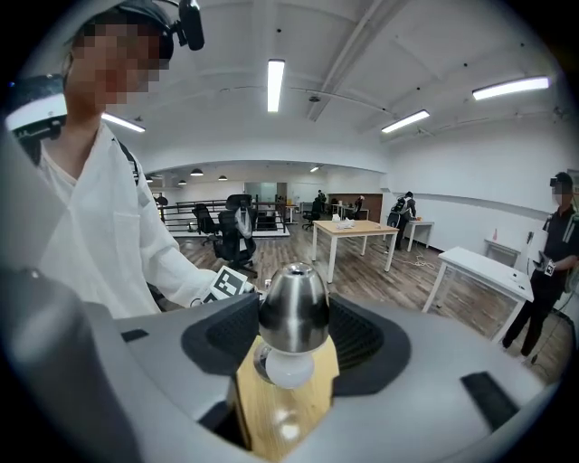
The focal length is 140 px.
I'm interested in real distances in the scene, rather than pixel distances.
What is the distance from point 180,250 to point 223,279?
3572 millimetres

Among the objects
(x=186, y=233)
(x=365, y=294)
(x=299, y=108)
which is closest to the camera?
(x=365, y=294)

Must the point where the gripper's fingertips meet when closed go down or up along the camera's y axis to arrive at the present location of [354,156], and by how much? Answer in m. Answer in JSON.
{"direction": "up", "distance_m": 2.248}

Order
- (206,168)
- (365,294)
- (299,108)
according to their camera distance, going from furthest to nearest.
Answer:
(206,168), (299,108), (365,294)

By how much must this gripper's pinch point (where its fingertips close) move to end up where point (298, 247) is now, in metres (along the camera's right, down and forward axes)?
(0.190, 0.436, 3.161)

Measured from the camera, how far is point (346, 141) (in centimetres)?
362.1

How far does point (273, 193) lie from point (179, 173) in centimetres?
445.0

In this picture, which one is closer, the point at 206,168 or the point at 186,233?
the point at 186,233

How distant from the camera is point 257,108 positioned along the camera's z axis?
303.4cm

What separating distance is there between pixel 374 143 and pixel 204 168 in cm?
668.2

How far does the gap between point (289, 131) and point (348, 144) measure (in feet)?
6.11

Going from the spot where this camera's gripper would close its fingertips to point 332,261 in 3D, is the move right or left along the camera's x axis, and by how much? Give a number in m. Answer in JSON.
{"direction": "right", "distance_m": 0.575}

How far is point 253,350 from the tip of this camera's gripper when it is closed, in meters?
0.43

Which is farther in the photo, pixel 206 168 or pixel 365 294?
pixel 206 168

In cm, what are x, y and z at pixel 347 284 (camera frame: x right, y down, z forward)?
(81.8, 81.9, 178.0)

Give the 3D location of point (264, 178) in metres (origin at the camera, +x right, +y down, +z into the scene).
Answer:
(-1.138, -2.138, 5.753)

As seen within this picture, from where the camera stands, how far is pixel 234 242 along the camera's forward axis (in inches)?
67.06

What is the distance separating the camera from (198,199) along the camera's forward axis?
538.2 cm

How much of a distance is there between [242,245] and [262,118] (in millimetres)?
3551

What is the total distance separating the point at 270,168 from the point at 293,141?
7.934ft

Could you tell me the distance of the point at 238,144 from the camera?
3.28m

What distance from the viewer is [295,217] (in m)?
6.44

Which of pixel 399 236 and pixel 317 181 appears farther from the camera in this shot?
pixel 317 181

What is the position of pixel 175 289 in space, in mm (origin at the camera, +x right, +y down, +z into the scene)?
(-294, 161, 271)

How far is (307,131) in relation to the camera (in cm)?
343.7

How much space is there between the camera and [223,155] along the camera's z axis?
129.67 inches

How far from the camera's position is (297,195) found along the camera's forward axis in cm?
616.7
